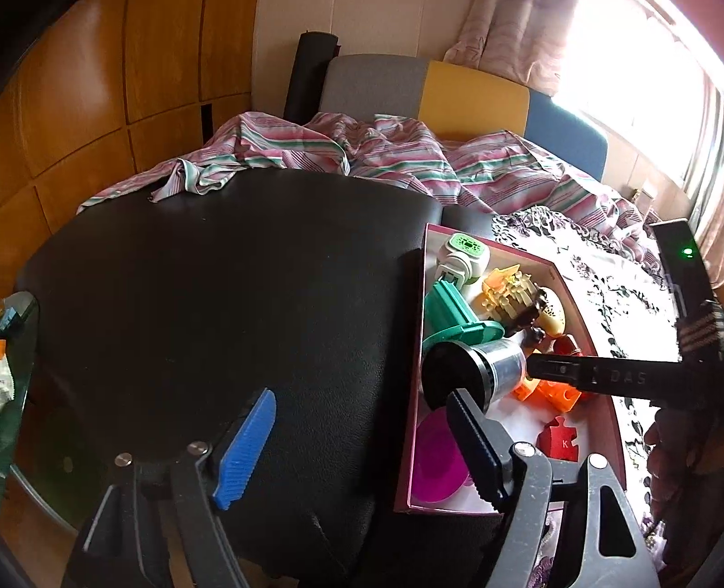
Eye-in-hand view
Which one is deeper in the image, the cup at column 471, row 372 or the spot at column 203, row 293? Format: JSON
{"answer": "spot at column 203, row 293"}

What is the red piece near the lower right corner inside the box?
It is a small red piece shaped like a jigsaw puzzle piece, with a letter K on it.

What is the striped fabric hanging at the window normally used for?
It is a curtain, normally used to block light and give privacy.

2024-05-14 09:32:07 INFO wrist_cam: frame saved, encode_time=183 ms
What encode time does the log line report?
The log line reports an encode time of 183 ms.

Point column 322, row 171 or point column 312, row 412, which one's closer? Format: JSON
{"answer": "point column 312, row 412"}

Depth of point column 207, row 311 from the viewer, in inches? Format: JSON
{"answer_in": 9.4}

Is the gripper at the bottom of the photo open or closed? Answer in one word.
Open

